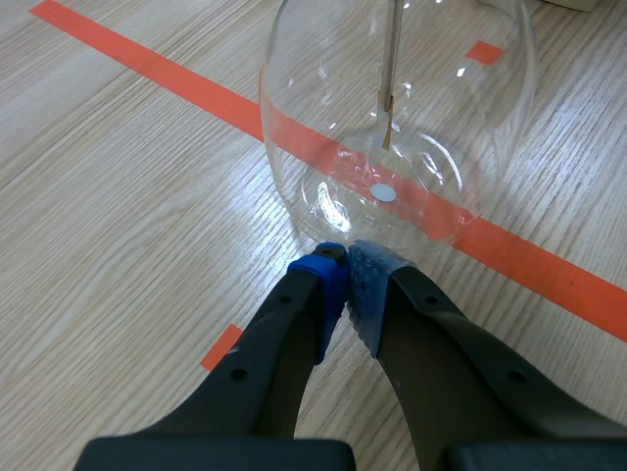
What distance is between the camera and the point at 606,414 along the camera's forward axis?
129 millimetres

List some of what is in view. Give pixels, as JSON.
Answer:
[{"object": "thin rod", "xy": [392, 59]}]

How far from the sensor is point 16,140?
0.229m

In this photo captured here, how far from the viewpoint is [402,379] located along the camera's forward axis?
12.0cm

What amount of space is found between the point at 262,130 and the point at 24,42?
0.215m

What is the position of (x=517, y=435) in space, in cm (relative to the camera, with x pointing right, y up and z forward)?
(3.7, -3.6, 7.1)

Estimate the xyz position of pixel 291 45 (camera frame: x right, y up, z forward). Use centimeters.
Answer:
(-1.6, 12.9, 25.0)

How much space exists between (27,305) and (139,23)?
21.5 cm

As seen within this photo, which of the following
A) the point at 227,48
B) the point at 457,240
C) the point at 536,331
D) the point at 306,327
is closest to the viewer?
the point at 306,327

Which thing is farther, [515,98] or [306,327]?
[515,98]

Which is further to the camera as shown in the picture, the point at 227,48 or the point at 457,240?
the point at 227,48

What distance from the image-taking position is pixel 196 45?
0.256 meters

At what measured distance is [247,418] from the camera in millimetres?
71

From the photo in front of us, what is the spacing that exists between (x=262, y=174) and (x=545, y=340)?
0.473 feet

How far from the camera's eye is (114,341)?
0.162 metres

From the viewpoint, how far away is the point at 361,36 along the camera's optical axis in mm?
242

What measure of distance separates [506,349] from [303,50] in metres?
0.225

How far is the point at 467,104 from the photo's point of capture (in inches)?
8.00
